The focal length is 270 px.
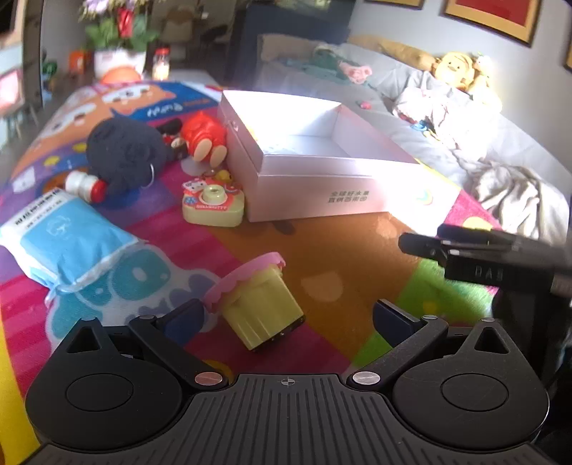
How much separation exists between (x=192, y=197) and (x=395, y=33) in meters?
2.144

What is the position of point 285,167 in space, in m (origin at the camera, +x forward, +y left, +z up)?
(0.206, 0.001, 0.053)

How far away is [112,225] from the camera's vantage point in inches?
6.13

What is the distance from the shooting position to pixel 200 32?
2.945 metres

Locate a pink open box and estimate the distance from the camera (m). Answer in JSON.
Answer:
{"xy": [322, 186], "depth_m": 0.233}

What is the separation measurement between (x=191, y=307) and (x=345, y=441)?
97mm

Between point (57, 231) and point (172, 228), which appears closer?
point (57, 231)

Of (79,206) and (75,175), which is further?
(75,175)

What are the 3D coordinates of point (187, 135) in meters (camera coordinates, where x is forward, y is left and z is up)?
(0.267, 0.109, 0.110)

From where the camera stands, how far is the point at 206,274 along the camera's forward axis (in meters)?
0.186

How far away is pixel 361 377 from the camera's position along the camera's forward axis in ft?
0.202

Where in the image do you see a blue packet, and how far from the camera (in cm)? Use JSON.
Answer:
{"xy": [61, 240], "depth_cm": 12.3}

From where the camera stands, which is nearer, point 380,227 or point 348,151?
point 380,227

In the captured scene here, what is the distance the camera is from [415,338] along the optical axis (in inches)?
3.05

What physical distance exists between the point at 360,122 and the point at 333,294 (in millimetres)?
267

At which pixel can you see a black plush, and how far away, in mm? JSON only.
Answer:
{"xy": [125, 154], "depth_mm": 197}

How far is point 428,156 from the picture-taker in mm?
771

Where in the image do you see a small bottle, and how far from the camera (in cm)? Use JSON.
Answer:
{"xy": [84, 186], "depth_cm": 19.1}

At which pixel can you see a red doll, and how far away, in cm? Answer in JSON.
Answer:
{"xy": [204, 138], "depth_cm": 25.8}

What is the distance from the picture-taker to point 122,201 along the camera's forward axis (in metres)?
0.217

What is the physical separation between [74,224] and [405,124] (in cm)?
115.5

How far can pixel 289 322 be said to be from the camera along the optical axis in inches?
5.17
